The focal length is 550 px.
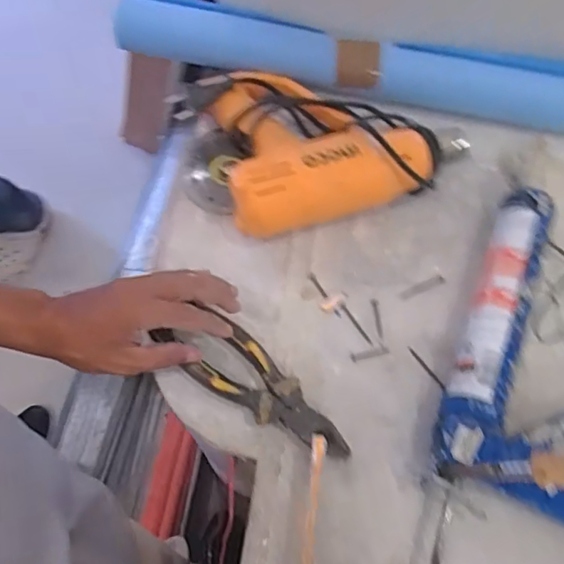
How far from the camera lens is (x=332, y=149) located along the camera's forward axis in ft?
1.643

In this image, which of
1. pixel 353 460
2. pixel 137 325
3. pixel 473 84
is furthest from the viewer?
pixel 473 84

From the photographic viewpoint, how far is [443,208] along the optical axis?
0.554 m

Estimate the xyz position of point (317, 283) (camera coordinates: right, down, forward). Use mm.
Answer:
(34, 1, 520)

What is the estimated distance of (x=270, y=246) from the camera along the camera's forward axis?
0.535m

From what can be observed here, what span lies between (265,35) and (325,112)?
105 millimetres

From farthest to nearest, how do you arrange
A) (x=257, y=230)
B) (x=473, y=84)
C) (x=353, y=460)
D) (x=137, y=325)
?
(x=473, y=84) > (x=257, y=230) > (x=353, y=460) > (x=137, y=325)

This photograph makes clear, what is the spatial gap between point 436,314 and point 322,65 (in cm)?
28.4

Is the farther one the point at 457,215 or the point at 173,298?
the point at 457,215

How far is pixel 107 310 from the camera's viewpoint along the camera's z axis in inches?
16.47

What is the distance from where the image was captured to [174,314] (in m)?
0.422

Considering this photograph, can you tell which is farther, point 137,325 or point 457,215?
point 457,215

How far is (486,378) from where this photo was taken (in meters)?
0.441

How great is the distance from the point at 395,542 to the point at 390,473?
2.06 inches

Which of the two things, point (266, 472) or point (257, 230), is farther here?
point (257, 230)

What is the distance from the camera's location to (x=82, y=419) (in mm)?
1137

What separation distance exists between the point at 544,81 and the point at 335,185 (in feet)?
0.858

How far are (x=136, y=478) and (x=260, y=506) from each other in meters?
0.796

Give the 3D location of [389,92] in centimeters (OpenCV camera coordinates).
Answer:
(11.3, -19.9, 57.9)

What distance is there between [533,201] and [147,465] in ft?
3.149

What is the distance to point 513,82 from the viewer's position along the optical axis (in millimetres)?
568

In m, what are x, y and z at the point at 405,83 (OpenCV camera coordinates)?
(0.128, -0.205, 0.571)

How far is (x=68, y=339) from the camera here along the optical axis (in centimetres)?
41.1
